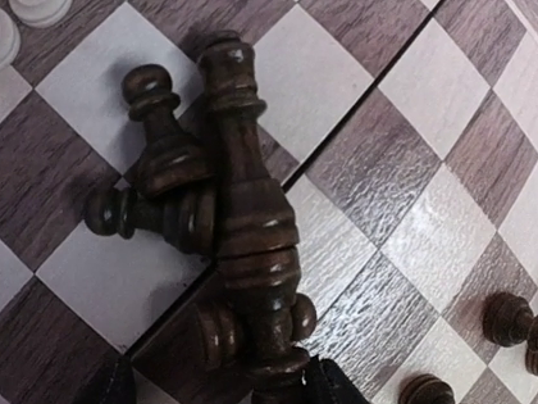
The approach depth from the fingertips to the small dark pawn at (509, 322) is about 10 millimeters.
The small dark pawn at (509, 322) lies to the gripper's right.
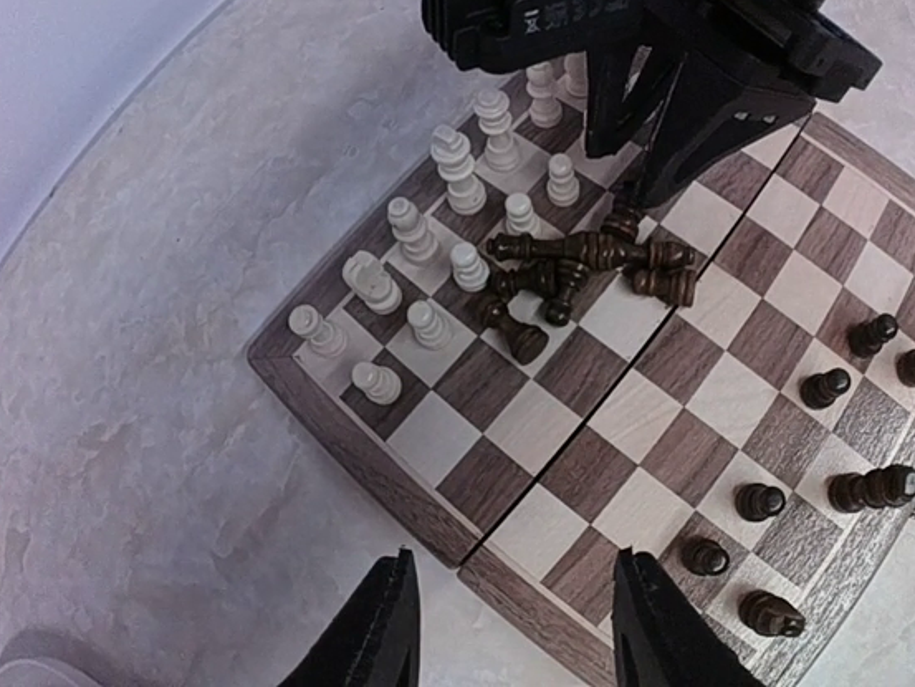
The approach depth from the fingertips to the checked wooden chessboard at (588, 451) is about 115 millimeters.
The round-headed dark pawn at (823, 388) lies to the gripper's right.
